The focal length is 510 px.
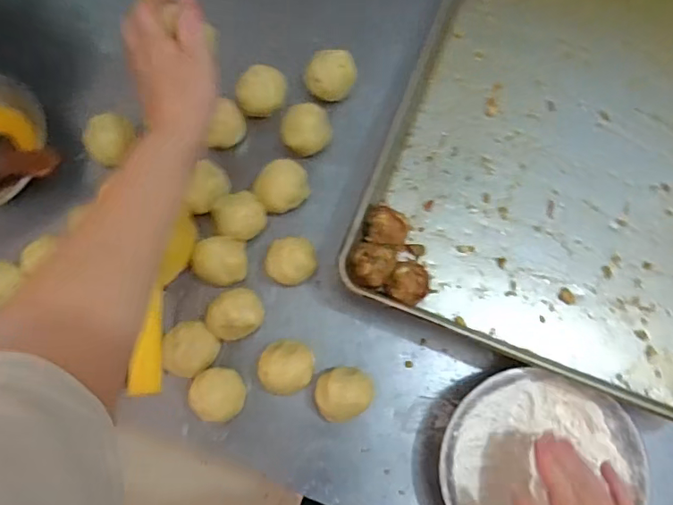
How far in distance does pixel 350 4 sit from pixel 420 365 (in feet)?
1.419

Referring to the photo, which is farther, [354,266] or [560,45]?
[560,45]

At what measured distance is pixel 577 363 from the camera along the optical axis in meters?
0.525

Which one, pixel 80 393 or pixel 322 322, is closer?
pixel 80 393

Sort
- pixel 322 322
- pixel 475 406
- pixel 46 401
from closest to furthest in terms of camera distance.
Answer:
pixel 46 401 → pixel 475 406 → pixel 322 322

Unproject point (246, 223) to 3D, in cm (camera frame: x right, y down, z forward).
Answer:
(-9.7, -3.1, 54.9)

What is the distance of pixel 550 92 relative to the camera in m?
0.597

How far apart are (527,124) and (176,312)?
1.480 ft

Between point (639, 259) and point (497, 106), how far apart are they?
22.6 centimetres

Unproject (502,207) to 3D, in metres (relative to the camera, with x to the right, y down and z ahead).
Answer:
(0.181, -0.049, 0.561)

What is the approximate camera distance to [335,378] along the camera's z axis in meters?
0.512

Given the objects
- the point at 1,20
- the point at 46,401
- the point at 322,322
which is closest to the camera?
the point at 46,401

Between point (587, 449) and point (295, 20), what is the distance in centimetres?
57.7

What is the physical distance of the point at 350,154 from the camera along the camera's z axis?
23.68 inches

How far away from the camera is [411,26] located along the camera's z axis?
23.95 inches

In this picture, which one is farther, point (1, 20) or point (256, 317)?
point (1, 20)

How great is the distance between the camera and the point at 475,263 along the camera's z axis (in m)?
0.547

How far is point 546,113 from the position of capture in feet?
1.938

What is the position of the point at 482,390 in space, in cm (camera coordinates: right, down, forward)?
(14.3, 13.5, 50.3)

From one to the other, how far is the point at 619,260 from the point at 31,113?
0.660 metres

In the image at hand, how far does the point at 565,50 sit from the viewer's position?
0.609m

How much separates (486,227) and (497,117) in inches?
5.23

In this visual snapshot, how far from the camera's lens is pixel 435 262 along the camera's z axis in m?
0.545
